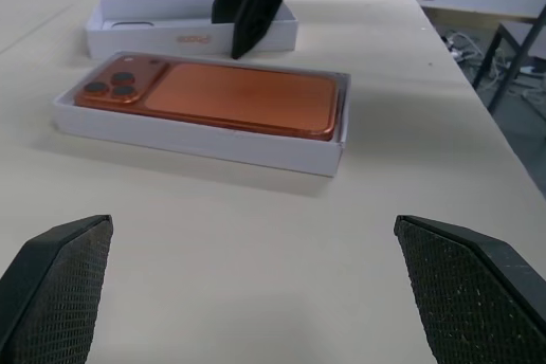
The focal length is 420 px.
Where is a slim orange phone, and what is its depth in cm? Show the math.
Pixel: (290, 105)
Opposite edges: (90, 81), (338, 109)
Size in the image = √((338 − 90)² + (109 − 81)²) = 250 px
True size ≈ 15.6 cm
Distance from the camera = focal length × true size / size in the image = 420 × 15.6 / 250 = 26.2 cm
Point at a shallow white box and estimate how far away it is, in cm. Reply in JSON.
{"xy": [177, 32], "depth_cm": 33.8}
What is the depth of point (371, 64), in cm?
33.7
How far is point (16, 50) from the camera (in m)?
0.360
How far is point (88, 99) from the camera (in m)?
0.250
